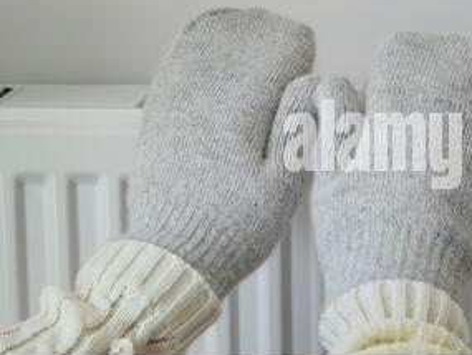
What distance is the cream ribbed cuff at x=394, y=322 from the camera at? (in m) ~1.333 meters
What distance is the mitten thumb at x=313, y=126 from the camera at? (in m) ~1.506 meters
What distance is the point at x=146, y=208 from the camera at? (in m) ~1.495 meters
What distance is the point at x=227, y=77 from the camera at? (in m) ~1.552 meters
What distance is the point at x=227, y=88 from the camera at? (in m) ~1.542 meters
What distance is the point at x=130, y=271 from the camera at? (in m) ~1.412 meters
